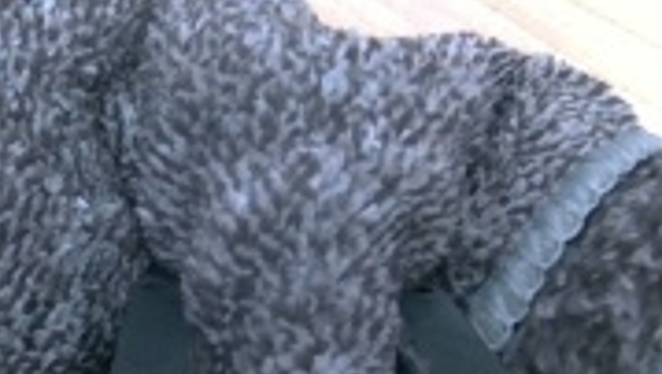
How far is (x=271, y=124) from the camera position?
74mm

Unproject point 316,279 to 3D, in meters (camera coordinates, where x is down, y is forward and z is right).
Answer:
(0.008, 0.068, -0.001)

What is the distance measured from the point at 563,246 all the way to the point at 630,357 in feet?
0.044

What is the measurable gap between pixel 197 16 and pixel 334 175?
0.082 ft

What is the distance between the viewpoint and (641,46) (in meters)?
0.157

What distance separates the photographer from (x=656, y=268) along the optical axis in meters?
0.078

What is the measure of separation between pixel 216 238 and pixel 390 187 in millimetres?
16

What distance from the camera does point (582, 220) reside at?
3.34 inches

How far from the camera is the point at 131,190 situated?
0.080 meters

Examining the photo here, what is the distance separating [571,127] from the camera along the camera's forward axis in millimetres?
89

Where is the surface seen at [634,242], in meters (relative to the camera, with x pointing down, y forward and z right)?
(0.006, 0.081, 0.028)

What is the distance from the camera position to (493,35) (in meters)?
0.154

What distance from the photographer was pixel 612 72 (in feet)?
0.505

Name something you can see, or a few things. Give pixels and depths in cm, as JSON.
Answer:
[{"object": "bunched grey cloth", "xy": [260, 157], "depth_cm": 7.2}]
